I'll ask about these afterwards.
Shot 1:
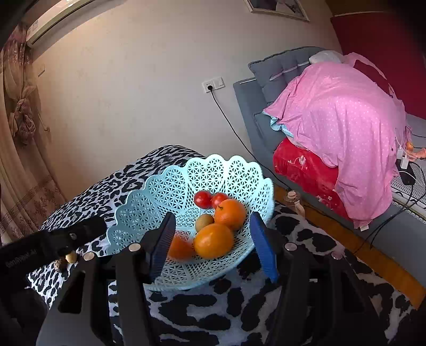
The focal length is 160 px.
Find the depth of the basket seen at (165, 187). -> 27.4 centimetres
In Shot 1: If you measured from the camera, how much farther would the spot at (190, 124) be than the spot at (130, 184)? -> 79.5 centimetres
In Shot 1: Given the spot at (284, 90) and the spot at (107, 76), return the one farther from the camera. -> The spot at (284, 90)
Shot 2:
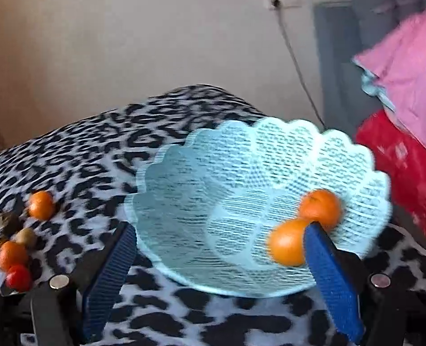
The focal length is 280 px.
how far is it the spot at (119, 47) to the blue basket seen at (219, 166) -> 102.1 centimetres
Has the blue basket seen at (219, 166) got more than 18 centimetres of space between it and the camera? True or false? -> True
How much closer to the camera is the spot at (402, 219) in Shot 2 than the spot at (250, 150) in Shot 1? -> 52.6 centimetres
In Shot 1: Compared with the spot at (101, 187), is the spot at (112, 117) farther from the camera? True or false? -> True
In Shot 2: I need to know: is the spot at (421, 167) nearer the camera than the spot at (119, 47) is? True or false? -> True
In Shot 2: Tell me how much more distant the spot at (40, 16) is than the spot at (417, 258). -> 73.7 centimetres
